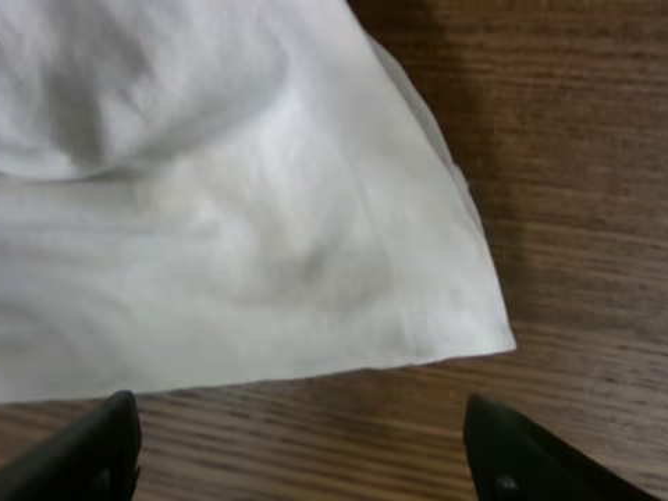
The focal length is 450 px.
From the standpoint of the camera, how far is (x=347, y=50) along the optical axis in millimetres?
95

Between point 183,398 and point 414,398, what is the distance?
73 mm

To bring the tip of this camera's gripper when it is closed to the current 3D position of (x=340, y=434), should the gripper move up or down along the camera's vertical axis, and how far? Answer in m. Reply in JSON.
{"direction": "down", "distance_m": 0.020}

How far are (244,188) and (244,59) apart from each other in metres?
0.032

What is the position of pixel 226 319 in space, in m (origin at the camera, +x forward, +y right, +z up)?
(0.128, -0.031, -0.020)

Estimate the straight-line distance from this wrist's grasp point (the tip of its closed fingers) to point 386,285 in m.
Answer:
0.038

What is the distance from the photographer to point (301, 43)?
9.6 cm

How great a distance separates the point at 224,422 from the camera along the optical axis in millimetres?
142

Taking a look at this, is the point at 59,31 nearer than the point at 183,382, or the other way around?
the point at 59,31

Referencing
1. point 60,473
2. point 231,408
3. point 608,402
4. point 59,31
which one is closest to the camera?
point 60,473

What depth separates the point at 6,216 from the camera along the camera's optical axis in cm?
12.9

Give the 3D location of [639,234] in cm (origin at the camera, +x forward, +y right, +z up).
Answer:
(10.4, 6.8, 0.4)

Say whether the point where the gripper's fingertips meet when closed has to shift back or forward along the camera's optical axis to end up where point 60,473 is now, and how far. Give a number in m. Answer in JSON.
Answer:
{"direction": "back", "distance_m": 0.033}

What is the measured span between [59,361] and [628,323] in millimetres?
169

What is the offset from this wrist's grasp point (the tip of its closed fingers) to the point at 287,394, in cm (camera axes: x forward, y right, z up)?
(4.0, -0.9, -0.9)

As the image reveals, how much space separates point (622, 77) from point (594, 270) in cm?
4.2

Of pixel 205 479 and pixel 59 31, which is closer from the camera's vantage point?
pixel 59 31

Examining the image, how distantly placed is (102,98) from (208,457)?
4.51 inches

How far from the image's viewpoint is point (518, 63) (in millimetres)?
98

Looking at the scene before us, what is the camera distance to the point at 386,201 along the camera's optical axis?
0.108 m

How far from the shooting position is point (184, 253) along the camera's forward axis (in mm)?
124

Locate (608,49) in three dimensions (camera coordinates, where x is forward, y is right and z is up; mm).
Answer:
(95, 56, 41)

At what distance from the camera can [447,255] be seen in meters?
0.108

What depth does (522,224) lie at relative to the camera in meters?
0.108

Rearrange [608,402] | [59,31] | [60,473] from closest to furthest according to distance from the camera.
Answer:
[60,473] < [59,31] < [608,402]

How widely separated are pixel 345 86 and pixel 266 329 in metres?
0.068

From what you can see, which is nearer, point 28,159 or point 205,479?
point 28,159
